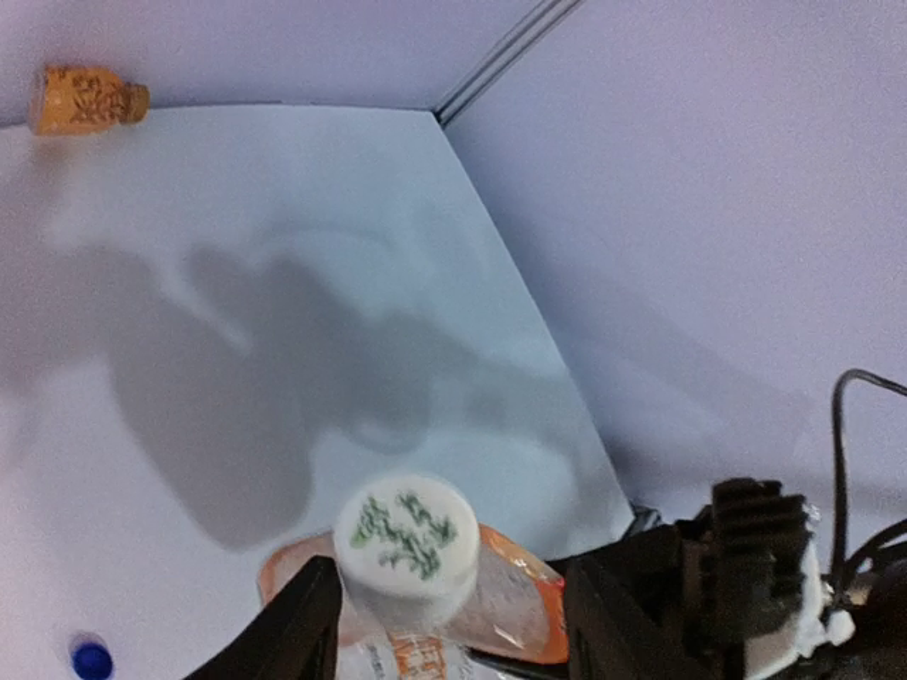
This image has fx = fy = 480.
Would `dist(the white cap seen at (407, 541)) > dist(the dark blue cap seen at (89, 652))` evaluate to true, with dist measured from the camera? Answer: no
If the camera moved only as far as the dark blue cap seen at (89, 652) is away, would it still fall short of the white cap seen at (407, 541)? Answer: no
If a laser pointer held at the dark blue cap seen at (89, 652) put its dot on the white cap seen at (407, 541), in which direction across the image was it shining, left or right? Answer: right
Going straight to the white cap seen at (407, 541) from the dark blue cap seen at (89, 652), does the wrist move toward the image's left or right side? Answer: right
